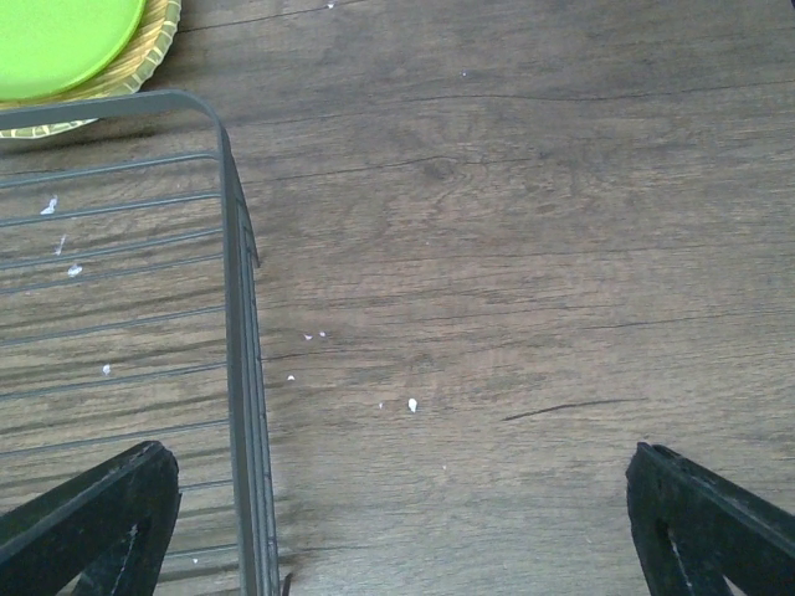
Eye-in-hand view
I want to know the distance between the gripper fingertips and the green plate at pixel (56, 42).
a) 0.207 meters
b) 0.364 meters
c) 0.642 meters
d) 0.117 meters
=> b
